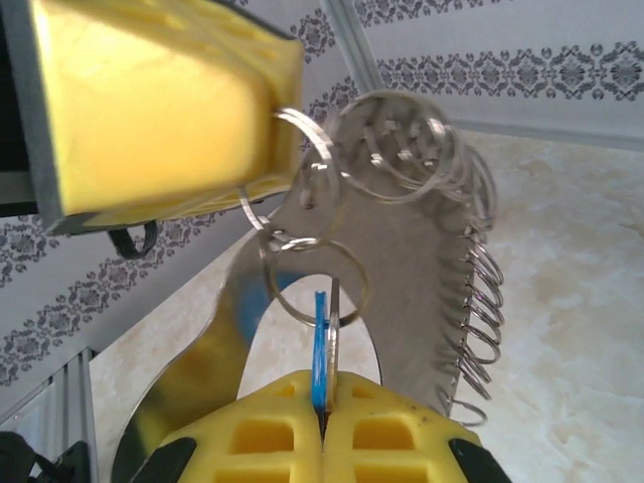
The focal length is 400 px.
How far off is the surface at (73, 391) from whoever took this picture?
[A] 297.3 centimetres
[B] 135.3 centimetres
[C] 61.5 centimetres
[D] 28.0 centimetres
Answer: [C] 61.5 centimetres
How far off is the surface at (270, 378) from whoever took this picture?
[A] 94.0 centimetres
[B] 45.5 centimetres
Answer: [B] 45.5 centimetres
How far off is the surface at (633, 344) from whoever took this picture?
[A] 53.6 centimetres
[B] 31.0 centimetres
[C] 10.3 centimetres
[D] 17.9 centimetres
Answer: [B] 31.0 centimetres
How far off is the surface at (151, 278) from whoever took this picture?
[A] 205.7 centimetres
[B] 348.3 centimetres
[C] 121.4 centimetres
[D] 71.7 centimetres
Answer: [D] 71.7 centimetres
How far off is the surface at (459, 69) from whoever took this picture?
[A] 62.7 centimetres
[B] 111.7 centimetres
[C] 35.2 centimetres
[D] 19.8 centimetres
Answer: [A] 62.7 centimetres
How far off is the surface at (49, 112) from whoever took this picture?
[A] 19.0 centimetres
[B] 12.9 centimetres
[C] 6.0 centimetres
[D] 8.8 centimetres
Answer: [C] 6.0 centimetres
